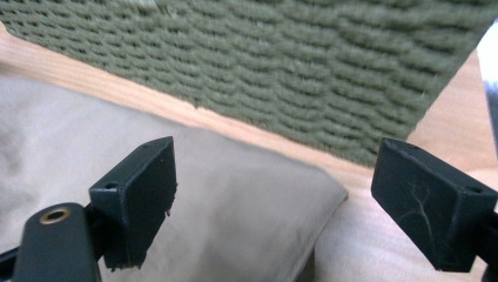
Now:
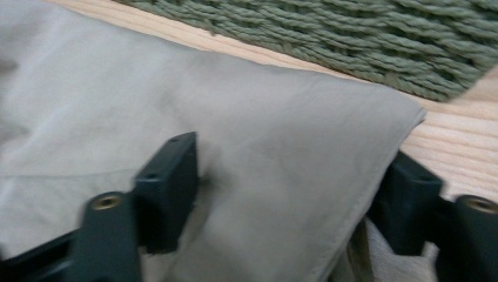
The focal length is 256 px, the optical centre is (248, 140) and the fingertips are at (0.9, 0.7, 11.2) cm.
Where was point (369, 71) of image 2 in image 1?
[318, 144]
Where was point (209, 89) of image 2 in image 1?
[191, 160]
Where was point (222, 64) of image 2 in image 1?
[202, 139]
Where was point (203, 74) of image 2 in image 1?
[187, 147]
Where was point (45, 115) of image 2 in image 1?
[50, 183]
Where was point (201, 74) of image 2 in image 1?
[185, 147]
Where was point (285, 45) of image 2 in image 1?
[254, 120]
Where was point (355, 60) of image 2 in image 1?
[307, 136]
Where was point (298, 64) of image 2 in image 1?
[264, 135]
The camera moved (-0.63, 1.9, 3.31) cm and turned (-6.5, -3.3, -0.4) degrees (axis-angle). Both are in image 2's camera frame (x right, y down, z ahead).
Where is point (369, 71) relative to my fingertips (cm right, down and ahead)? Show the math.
Match in image 1: (318, 144)
Lens distortion: small
Without the rotation = (318, 144) rotated by (6.5, 3.3, 0.4) degrees = (335, 115)
Shift in y = 115 − 71 = 44 px
Pixels from centre = 115 − 140 = -25 px
Depth = (focal length × move down − pixels from centre × move ahead) ÷ shift = (256 × 1.9 − (-25) × 3.31) ÷ 44 = (486.4 − (-82.75)) ÷ 44 = 569.15 ÷ 44 = 12.9 cm
Right of the camera = (x − centre x) × depth ÷ focal length = (369 − 248) × 12.9 ÷ 256 = 6.1 cm
Down from the camera = (y − centre y) × depth ÷ focal length = (71 − 140) × 12.9 ÷ 256 = -3.5 cm
Offset = (right, down, depth) − fingertips = (6.1, -3.5, 12.9) − (0.9, 0.7, 11.2) = (5.2, -4.2, 1.7) cm
Would closing now pinch that exact spot? no
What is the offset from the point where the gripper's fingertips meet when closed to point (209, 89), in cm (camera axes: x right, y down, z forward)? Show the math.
Match in image 1: (191, 160)
Lens distortion: small
Without the rotation = (191, 160) rotated by (6.5, 3.3, 0.4) degrees = (206, 131)
Shift in y = 131 − 89 = 42 px
Pixels from centre = 131 − 140 = -9 px
Depth = (focal length × move down − pixels from centre × move ahead) ÷ shift = (256 × 1.9 − (-9) × 3.31) ÷ 42 = (486.4 − (-29.79)) ÷ 42 = 516.19 ÷ 42 = 12.3 cm
Right of the camera = (x − centre x) × depth ÷ focal length = (209 − 248) × 12.3 ÷ 256 = -1.9 cm
Down from the camera = (y − centre y) × depth ÷ focal length = (89 − 140) × 12.3 ÷ 256 = -2.5 cm
Offset = (right, down, depth) − fingertips = (-1.9, -2.5, 12.3) − (0.9, 0.7, 11.2) = (-2.8, -3.2, 1.1) cm
Would closing now pinch that exact spot? no
